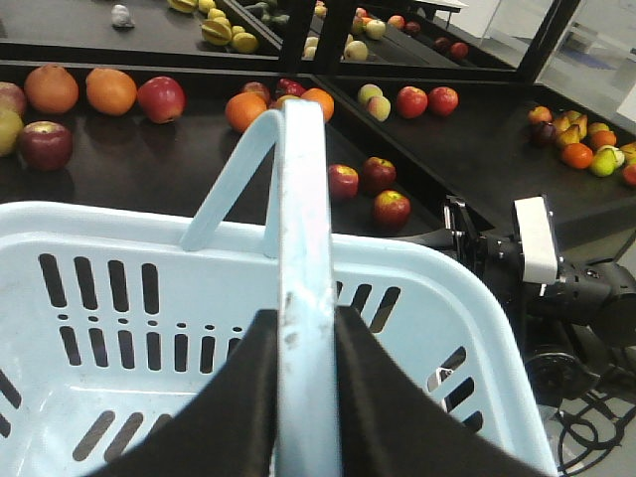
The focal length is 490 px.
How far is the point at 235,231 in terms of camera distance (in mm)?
250

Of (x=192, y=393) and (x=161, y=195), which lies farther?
(x=161, y=195)

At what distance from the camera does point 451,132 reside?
148.9 cm

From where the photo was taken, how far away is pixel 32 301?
26.5 cm

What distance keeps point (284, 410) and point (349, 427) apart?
0.055 feet

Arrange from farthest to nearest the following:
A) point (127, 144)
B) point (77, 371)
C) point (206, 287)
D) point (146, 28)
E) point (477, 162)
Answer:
point (146, 28)
point (477, 162)
point (127, 144)
point (77, 371)
point (206, 287)

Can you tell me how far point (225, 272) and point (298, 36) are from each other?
3.757 feet

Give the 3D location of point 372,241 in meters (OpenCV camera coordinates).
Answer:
(0.035, 0.013, 0.262)

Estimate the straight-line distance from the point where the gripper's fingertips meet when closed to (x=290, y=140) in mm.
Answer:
64

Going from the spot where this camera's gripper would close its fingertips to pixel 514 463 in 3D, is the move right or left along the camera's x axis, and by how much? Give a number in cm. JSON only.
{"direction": "right", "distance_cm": 2.5}

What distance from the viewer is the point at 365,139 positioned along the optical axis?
1.204 m

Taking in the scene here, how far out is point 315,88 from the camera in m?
1.233

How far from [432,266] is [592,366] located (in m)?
0.261

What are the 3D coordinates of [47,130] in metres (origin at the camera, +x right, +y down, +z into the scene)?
(-0.419, -0.141, 0.804)

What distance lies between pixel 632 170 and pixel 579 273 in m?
1.302

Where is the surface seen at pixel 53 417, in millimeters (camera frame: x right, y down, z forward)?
(-154, 122, 303)

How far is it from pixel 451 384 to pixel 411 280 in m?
0.055

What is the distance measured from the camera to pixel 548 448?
0.209 metres

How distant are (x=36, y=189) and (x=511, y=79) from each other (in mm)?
1845

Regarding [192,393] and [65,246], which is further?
[192,393]

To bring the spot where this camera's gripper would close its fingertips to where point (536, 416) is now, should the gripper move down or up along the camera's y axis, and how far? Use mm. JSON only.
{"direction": "down", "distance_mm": 54}

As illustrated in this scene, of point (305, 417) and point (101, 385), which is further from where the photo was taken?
point (101, 385)

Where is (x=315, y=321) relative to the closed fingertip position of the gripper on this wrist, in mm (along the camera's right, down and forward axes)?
(2, -6, -7)

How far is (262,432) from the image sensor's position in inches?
2.88

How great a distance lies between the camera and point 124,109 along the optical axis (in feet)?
3.331

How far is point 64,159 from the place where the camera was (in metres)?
0.825

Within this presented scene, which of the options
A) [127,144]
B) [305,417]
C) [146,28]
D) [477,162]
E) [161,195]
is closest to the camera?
[305,417]
